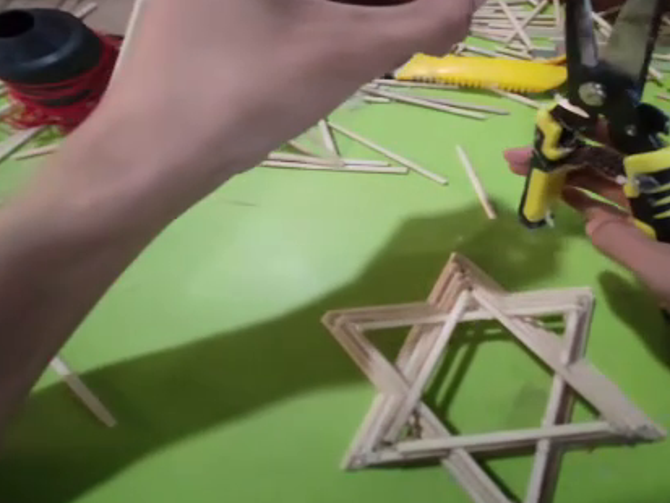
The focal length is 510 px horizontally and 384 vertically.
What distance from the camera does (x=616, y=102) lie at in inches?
5.97

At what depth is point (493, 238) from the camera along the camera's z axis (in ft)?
0.947

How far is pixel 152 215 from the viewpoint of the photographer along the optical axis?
0.446 feet

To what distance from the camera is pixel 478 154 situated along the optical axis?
0.302 metres

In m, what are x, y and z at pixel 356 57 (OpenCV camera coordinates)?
(0.005, -0.063, 0.115)

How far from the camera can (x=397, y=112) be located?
0.324m

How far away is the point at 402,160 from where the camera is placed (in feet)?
1.018

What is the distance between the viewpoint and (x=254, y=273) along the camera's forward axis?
307mm

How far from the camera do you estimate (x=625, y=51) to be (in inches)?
5.32

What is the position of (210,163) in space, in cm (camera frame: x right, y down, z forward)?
(-2.9, -2.8, 12.2)

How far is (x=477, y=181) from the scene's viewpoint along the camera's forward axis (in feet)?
0.975
